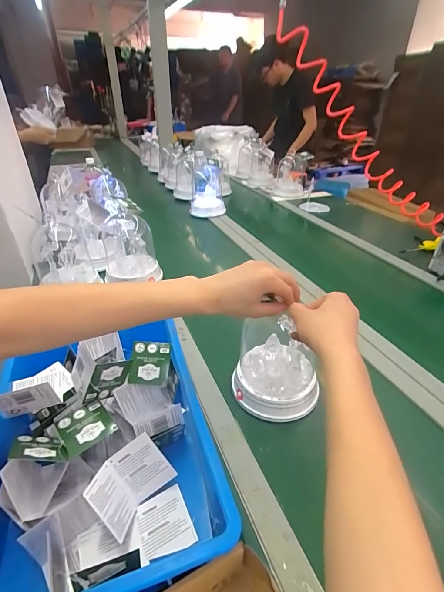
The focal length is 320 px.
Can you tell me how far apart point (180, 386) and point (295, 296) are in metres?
0.24

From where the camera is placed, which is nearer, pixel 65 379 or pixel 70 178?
pixel 65 379

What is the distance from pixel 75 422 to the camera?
434 millimetres

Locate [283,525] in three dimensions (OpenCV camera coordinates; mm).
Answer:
(75, 280, 387)

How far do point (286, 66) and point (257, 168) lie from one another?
2.516 feet

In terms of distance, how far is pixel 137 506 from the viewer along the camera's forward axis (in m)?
0.40

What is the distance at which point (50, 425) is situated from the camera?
436 millimetres

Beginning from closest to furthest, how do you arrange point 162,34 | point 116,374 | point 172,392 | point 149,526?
point 149,526, point 116,374, point 172,392, point 162,34

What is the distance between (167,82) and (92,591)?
105.06 inches

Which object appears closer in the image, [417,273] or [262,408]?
[262,408]

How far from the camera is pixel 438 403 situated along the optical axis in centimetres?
53.5

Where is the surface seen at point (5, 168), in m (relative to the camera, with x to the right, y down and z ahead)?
(-0.804, -0.474, 1.178)

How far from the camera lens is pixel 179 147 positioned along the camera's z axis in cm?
163.9

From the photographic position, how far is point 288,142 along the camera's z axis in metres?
2.47

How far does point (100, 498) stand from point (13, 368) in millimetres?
257

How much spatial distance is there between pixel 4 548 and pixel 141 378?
0.24 m

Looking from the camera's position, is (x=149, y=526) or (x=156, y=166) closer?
(x=149, y=526)

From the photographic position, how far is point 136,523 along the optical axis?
389 millimetres

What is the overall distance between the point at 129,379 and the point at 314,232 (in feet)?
5.01

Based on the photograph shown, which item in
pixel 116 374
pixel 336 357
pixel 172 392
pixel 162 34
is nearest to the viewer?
pixel 336 357

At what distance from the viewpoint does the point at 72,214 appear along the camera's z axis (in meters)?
1.12

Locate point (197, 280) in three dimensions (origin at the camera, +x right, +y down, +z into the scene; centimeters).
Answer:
(-3.3, -2.0, 42.7)

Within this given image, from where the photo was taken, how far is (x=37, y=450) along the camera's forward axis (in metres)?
0.38
